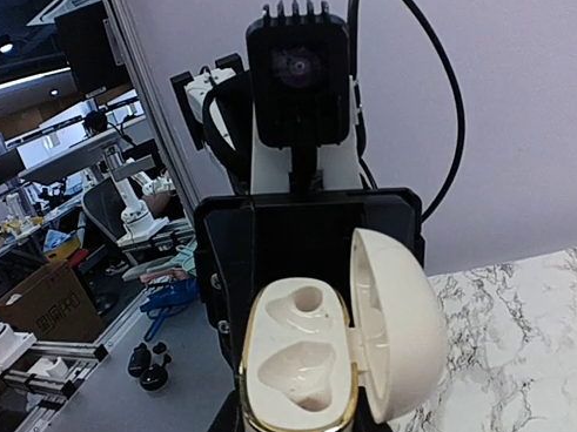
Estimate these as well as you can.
[INFO] point (x=80, y=228) distance from viewpoint (cm): 319
[INFO] camera range to point (x=166, y=277) (cm): 91
[INFO] sensor-to-point (x=496, y=146) distance (cm): 57
[INFO] point (x=347, y=81) depth (cm): 14
